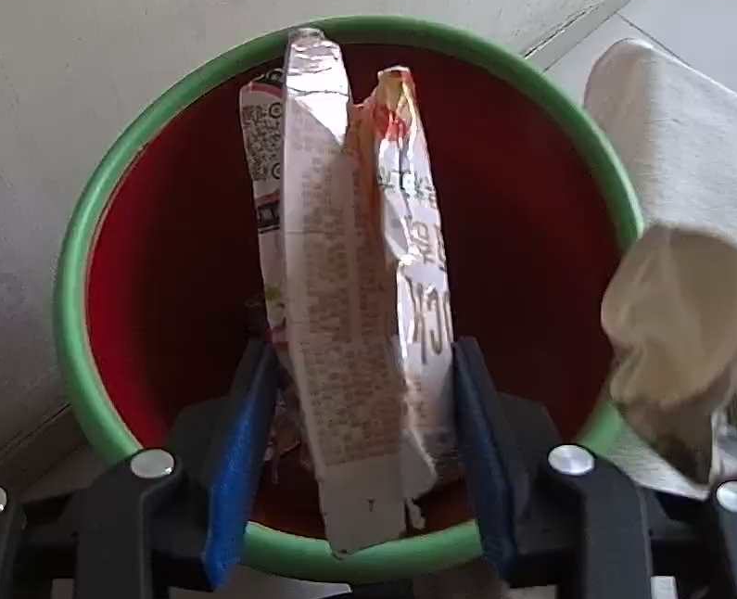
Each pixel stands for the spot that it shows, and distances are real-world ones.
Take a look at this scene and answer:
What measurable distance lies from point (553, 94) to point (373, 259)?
0.17 m

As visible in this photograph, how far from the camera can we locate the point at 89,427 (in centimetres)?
17.6

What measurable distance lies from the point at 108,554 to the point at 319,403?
0.05m

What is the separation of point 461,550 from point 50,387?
0.47 metres

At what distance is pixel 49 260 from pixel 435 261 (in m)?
0.36

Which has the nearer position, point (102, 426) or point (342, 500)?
point (342, 500)

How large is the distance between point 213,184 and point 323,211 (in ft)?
0.67

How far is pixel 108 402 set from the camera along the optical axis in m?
0.18

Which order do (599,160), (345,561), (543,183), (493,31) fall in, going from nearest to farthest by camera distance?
(345,561) → (599,160) → (543,183) → (493,31)

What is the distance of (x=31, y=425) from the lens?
20.00 inches

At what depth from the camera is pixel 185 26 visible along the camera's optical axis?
31.7 centimetres

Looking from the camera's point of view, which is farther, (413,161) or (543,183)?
(543,183)

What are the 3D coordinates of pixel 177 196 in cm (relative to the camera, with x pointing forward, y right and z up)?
(27.6, -9.7, 5.1)

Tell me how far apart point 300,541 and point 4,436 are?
1.546 feet

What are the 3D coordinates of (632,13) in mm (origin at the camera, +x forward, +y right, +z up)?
(1126, 636, 656)

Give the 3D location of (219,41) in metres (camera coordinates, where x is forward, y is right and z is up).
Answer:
(0.350, -0.103, 0.173)

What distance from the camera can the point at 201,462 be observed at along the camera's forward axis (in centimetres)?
8.4

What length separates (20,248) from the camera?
343 mm

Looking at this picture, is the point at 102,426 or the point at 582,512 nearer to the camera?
the point at 582,512

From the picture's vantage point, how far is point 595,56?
102.3 cm

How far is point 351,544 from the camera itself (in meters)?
0.11

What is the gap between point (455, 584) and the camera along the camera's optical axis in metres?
0.20

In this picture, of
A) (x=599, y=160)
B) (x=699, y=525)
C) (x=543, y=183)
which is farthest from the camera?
(x=543, y=183)
